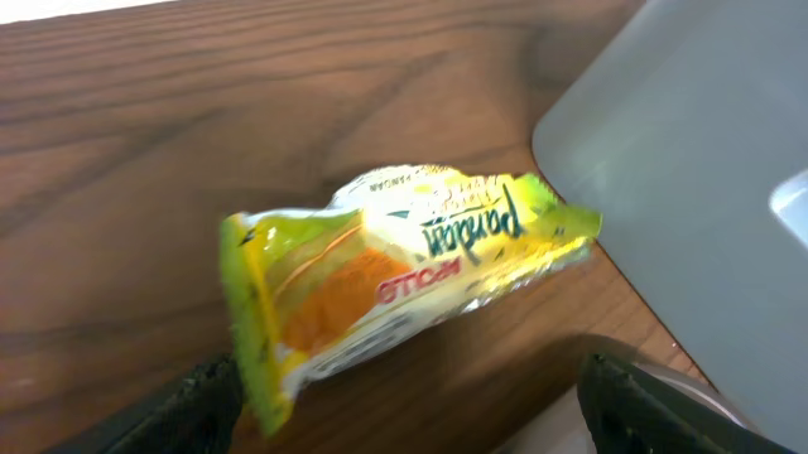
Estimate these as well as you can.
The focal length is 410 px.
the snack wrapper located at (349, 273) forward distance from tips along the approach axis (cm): 3.6
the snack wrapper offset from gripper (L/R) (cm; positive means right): -1.7
